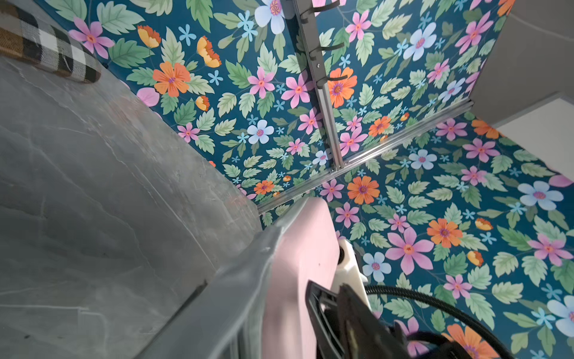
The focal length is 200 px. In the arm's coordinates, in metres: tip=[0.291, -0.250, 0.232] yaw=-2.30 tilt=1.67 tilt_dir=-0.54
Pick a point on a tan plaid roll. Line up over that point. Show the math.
Tan plaid roll: pixel (47, 47)
Spot straight below the gripper: below the image
Gap right in the image ≈ -0.277 m
Gap up in the image ≈ 0.199 m
Image right, in the arm's axes = (cos(yaw), sin(yaw)) = (cos(-2.30), sin(-2.30)) = (-0.666, -0.746)
Image up, in the arm's axes = (-sin(yaw), cos(yaw)) = (0.746, -0.666)
Move = gap right · image right + gap up · image up = -0.277 · (-0.666, -0.746) + 0.199 · (0.746, -0.666) = (0.333, 0.074) m
Goal = tip + move = (0.291, -0.250) + (0.333, 0.074) = (0.624, -0.176) m
Length of the move = √(0.333² + 0.074²) = 0.341 m
Lined up already (within 0.02 m)? 0.341 ≥ 0.02, so no
